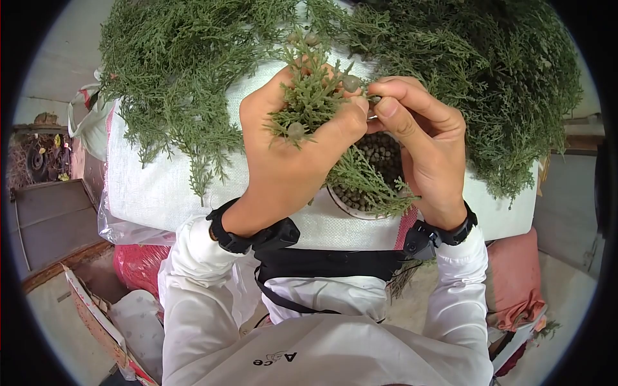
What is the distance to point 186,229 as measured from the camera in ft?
0.704

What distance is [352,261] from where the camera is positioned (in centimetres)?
47.6

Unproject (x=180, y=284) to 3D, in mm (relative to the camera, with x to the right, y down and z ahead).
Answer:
(-187, 139, 219)

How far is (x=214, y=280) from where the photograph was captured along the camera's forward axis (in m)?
0.271

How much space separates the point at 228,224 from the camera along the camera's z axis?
175 mm

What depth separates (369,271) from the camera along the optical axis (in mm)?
473

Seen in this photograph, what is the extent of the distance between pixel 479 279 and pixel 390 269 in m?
0.291

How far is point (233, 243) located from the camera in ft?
0.608

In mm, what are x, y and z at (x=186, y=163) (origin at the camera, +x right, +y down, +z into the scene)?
(-189, -40, 265)

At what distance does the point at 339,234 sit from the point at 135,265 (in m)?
1.109

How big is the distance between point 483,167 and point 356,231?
25.1 cm

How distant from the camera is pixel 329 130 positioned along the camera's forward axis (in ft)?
0.343

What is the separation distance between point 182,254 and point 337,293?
0.334 meters

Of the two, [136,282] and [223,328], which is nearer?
[223,328]

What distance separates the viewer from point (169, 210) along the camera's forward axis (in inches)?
10.67

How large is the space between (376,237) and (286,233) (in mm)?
143

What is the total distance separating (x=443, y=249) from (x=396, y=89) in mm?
243

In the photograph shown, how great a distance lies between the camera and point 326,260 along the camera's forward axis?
471 millimetres

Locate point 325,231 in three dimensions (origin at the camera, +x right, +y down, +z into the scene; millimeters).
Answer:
(24, 60, 276)
